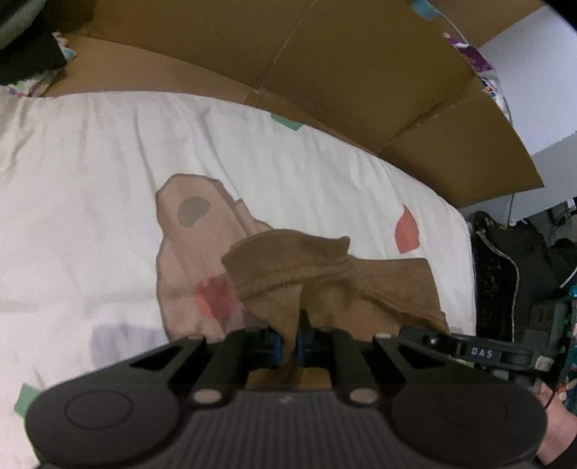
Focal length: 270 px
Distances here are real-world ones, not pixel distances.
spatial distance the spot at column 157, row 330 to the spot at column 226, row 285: 6.4 cm.
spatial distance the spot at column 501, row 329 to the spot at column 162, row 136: 53.1 cm.
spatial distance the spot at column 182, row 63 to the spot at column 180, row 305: 30.0 cm.
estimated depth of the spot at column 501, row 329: 31.7 cm.
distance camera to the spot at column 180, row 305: 18.6 cm.
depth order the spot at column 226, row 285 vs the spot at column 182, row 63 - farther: The spot at column 182, row 63.
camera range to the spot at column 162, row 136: 21.2 cm.
